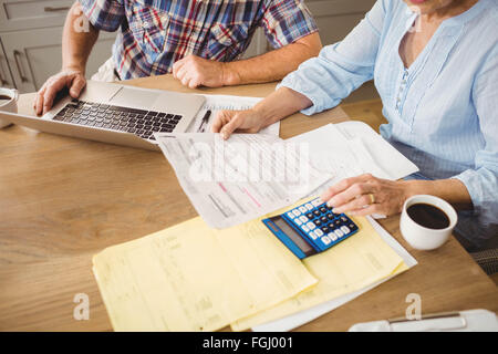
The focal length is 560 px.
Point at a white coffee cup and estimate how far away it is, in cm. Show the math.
Location: (422, 231)
Opposite edges: (408, 242), (447, 202)
Span in pixels = √((447 − 408)² + (242 − 202)²) = 56 px
True span ≈ 7.5 cm
Distance = focal length × true span / span in pixels = 560 × 7.5 / 56 = 75.0 cm
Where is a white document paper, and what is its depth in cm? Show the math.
Location: (239, 175)
Opposite edges: (170, 164), (323, 181)
Span in pixels = √((323 − 170)² + (181 − 164)²) = 154 px
True span ≈ 23.9 cm
Distance = focal length × true span / span in pixels = 560 × 23.9 / 154 = 86.9 cm
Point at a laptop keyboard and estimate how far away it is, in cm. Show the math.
Location: (118, 118)
Opposite edges: (59, 112), (175, 125)
Span in pixels = √((175 − 59)² + (125 − 112)²) = 117 px
True span ≈ 21.0 cm
Distance = focal length × true span / span in pixels = 560 × 21.0 / 117 = 100.5 cm
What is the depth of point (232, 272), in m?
0.74
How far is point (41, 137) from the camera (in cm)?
98.5
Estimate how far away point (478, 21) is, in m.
0.89
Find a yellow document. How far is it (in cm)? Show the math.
Location: (197, 277)
Opposite edges: (100, 288), (303, 266)
Span in pixels = √((303 − 100)² + (288 − 266)²) = 204 px
True span ≈ 26.9 cm
Distance = focal length × true span / span in pixels = 560 × 26.9 / 204 = 73.8 cm
